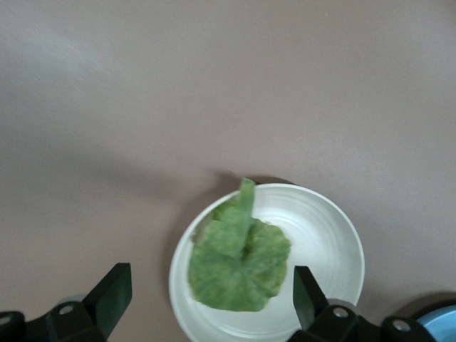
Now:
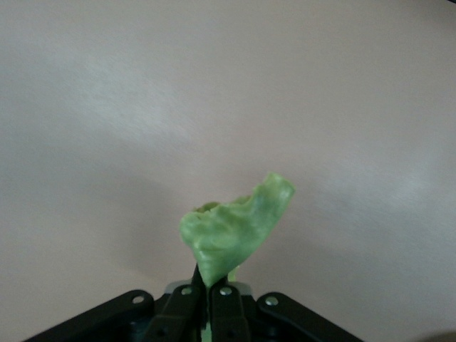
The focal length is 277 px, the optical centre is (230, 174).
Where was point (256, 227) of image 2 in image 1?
moved
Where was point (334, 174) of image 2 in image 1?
out of view
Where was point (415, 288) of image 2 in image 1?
[232, 133]
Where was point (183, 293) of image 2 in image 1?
on the gripper
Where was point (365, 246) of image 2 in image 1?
[176, 82]
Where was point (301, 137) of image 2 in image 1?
out of view
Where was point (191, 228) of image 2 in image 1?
moved
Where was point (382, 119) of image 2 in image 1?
out of view
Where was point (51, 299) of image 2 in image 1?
out of view
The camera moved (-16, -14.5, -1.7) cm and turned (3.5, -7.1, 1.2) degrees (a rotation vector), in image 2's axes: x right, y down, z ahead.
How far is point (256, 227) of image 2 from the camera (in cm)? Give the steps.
Match in image 1: it moved, so can't triangulate
Estimated depth ~ 14.2 cm
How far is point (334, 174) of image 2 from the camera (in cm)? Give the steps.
Match in image 1: out of view, so can't triangulate
Estimated depth ~ 27.8 cm
